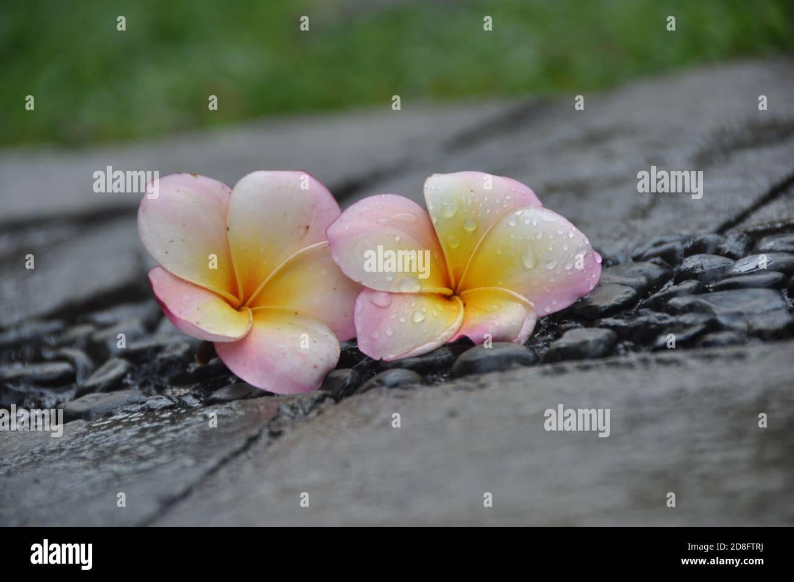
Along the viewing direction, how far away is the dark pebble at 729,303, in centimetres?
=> 35.2 centimetres.
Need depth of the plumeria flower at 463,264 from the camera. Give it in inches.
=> 14.4 inches.
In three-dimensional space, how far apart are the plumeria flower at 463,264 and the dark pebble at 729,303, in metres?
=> 0.070 metres.
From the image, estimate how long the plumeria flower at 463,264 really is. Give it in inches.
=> 2.6 inches.
